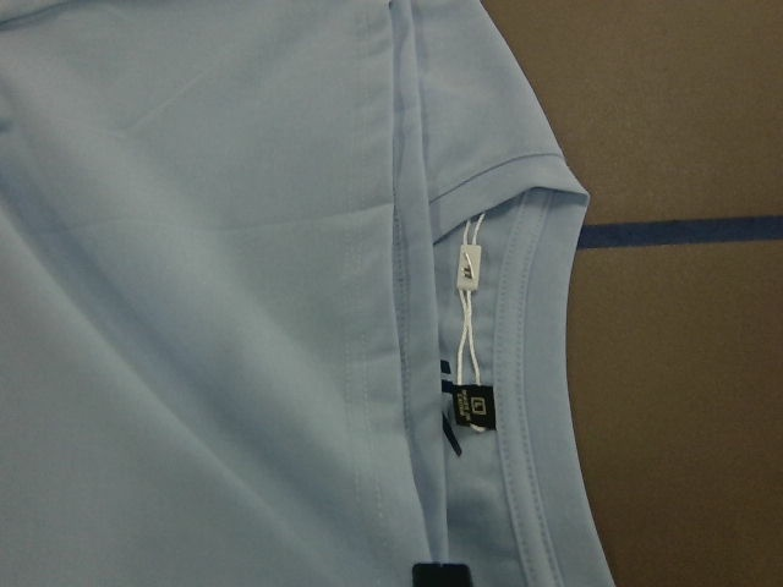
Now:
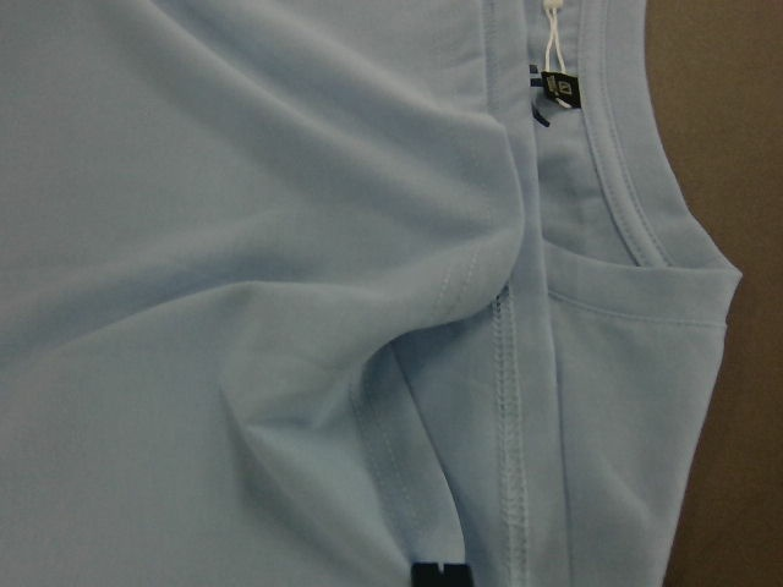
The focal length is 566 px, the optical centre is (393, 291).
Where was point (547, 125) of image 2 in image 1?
[459, 453]
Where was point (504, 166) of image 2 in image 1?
[408, 512]
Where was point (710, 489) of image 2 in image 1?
out of view
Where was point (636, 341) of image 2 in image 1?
out of view
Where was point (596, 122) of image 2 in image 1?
[513, 457]
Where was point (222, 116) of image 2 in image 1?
[92, 401]
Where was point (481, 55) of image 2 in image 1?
[387, 348]
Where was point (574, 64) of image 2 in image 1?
[489, 367]
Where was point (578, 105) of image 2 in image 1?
[492, 427]
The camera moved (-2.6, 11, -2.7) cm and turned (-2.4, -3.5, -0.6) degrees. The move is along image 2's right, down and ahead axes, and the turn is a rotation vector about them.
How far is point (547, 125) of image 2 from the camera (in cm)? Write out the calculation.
Same point in image 1: (459, 453)
Lens distortion: small
With the camera's turn undone = (459, 453) rotated by (2.4, 3.5, 0.6) degrees = (492, 430)
Parallax in y = 430 - 125 = 305 px
Pixels from centre = 430 - 291 = 139 px
Depth = (focal length * move down - pixels from centre * move ahead) / parallax = (566 * 11 - 139 * (-2.7)) / 305 = (6226 - (-375.3)) / 305 = 6601.3 / 305 = 21.6 cm
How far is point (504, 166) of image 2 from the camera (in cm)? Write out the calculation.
Same point in image 1: (408, 512)
Lens distortion: small
With the camera's turn undone = (408, 512) rotated by (2.4, 3.5, 0.6) degrees = (440, 486)
Parallax in y = 486 - 166 = 320 px
Pixels from centre = 486 - 291 = 195 px
Depth = (focal length * move down - pixels from centre * move ahead) / parallax = (566 * 11 - 195 * (-2.7)) / 320 = (6226 - (-526.5)) / 320 = 6752.5 / 320 = 21.1 cm
